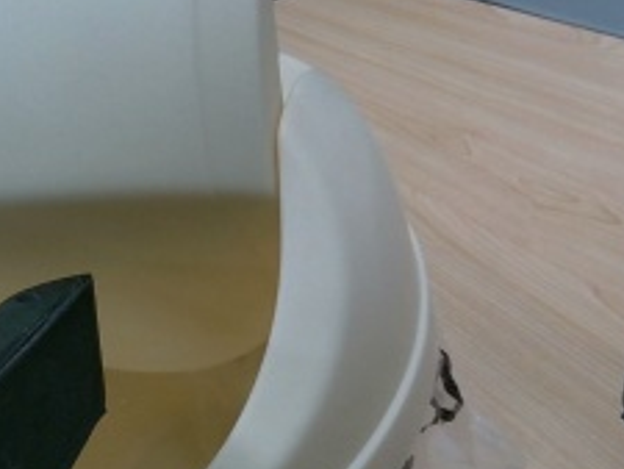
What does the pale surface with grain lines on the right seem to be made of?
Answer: It seems to be made of wood or a wood-effect material.
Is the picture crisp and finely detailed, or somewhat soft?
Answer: The picture is somewhat soft, with little fine detail.
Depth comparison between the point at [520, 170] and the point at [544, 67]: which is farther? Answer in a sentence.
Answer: Of the two, the point at [520, 170] and the point at [544, 67], the farther is the point at [544, 67].
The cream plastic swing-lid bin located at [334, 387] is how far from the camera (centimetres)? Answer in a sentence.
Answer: The estimated depth of the cream plastic swing-lid bin located at [334, 387] from the camera is 8.9 cm.
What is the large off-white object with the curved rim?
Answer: It looks like a bin or similar open container.
